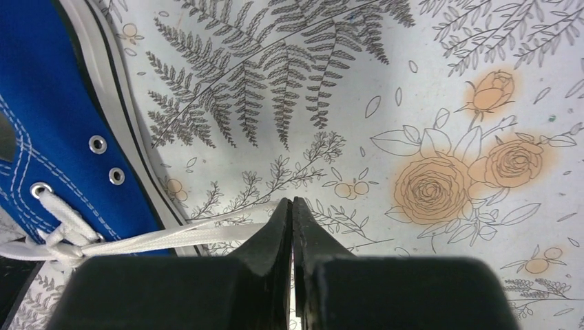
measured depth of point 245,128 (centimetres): 16.7
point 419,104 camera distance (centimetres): 14.8
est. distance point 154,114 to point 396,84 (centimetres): 13.5
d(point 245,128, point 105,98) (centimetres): 7.2
